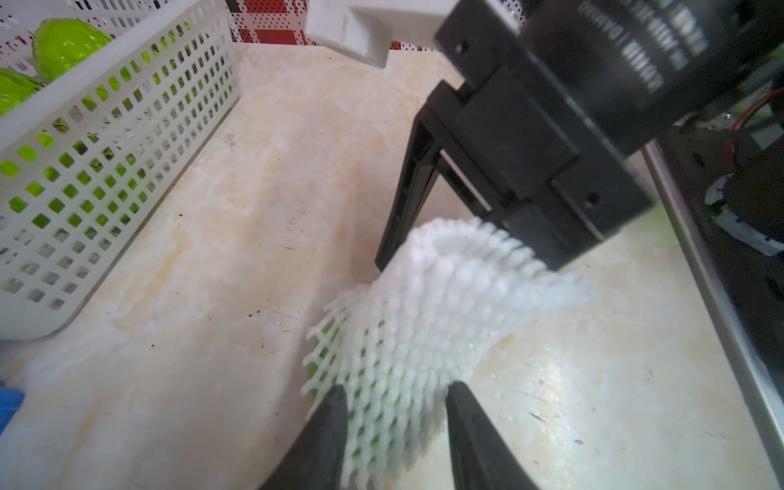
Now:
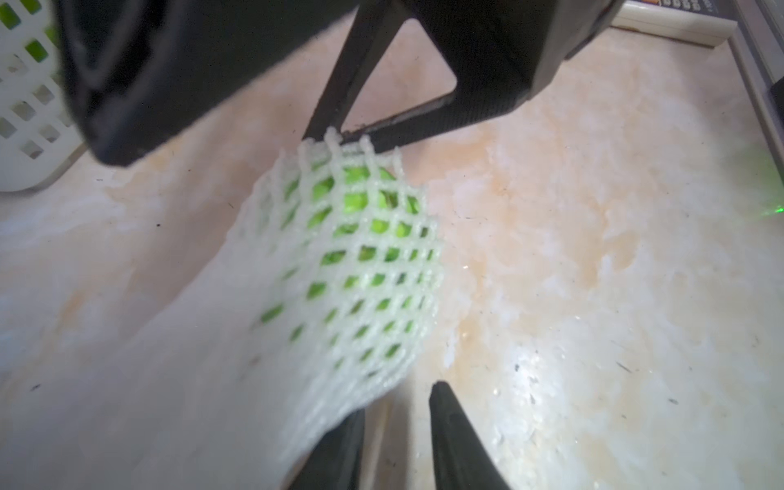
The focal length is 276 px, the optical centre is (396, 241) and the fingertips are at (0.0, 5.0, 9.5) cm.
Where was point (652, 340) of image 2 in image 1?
[560, 387]
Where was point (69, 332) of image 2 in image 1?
[83, 451]
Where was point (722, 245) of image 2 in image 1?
[620, 288]
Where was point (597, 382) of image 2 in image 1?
[512, 433]
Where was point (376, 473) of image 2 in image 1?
out of view
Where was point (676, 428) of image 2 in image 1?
[584, 466]
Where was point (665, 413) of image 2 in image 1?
[573, 454]
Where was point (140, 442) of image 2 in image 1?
out of view
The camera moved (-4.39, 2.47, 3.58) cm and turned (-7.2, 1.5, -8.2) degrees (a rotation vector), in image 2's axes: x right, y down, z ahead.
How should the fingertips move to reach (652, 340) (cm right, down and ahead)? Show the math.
Same point in image 1: (560, 387)
Lens distortion: small
Corrected for the turn = (560, 387) rotated by (7.2, -1.5, 8.2) degrees = (523, 363)
Shift in x = 523 - 652 = -129 px
Pixels from centre = 523 - 396 = 127 px
Depth = (focal length · move right - pixels from centre · move ahead) / shift = (276 · (-4.39) - 127 · 3.58) / (-129) = (-1211.64 - 454.66) / (-129) = -1666.3 / (-129) = 12.9 cm
Right of the camera ≈ 12.0 cm
Down from the camera ≈ 4.3 cm
From the fingertips = (right, down, depth) - fingertips = (12.0, 4.3, 12.9) - (0.0, 5.0, 9.5) = (12.0, -0.7, 3.4) cm
Between the fingers? no
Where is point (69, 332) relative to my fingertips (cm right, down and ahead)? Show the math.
Same point in image 1: (83, 451)
Lens distortion: small, but non-square pixels can throw off triangulation
Estimated depth ≈ 11.7 cm
Right of the camera ≈ -13.9 cm
Down from the camera ≈ 3.6 cm
From the fingertips = (right, down, depth) - fingertips = (-13.9, 3.6, 11.7) - (0.0, 5.0, 9.5) = (-13.9, -1.4, 2.2) cm
Between the fingers? no
